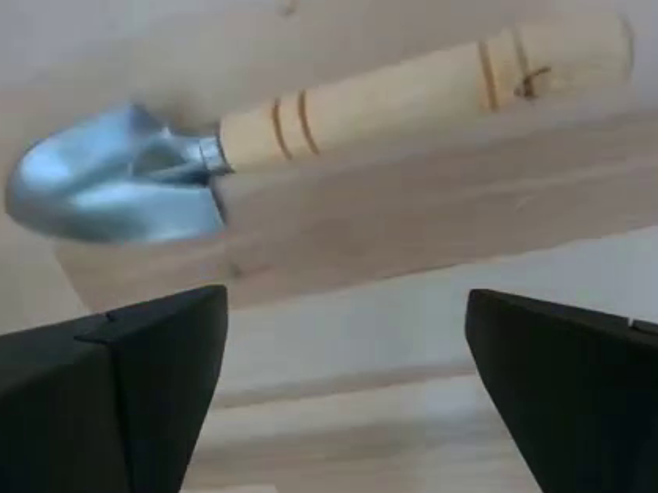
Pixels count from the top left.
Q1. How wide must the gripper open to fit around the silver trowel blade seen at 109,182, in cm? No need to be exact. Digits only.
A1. 6

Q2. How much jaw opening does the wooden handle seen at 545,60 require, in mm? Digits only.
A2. 16

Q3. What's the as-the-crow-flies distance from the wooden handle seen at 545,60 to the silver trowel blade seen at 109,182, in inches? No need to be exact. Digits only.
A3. 4

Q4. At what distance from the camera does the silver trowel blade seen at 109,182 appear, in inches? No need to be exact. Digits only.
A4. 6

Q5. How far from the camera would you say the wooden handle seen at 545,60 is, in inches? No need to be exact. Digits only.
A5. 4

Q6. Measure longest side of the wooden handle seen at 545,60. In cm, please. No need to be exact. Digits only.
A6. 9

